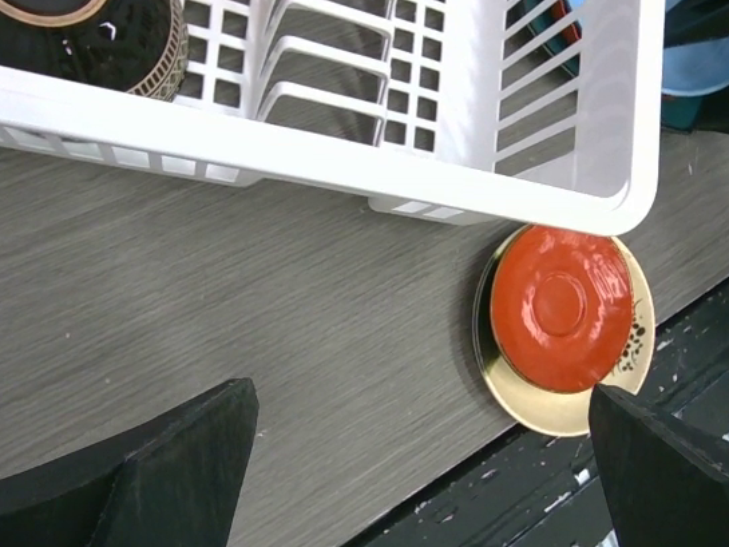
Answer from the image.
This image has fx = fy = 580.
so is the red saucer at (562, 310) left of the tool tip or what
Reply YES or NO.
NO
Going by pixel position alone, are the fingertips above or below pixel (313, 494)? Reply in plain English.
In the picture, the fingertips are above pixel (313, 494).
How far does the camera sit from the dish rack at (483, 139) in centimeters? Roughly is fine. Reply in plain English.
Measured from the camera, the dish rack is 37 cm away.
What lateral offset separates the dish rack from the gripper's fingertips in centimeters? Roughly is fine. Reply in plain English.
Centering the tool tip on the dish rack calls for a sideways translation of 4 cm to the right.
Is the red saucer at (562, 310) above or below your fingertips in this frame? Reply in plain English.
The red saucer at (562, 310) appears above the fingertips in the frame.
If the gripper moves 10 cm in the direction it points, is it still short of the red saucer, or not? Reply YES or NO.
YES
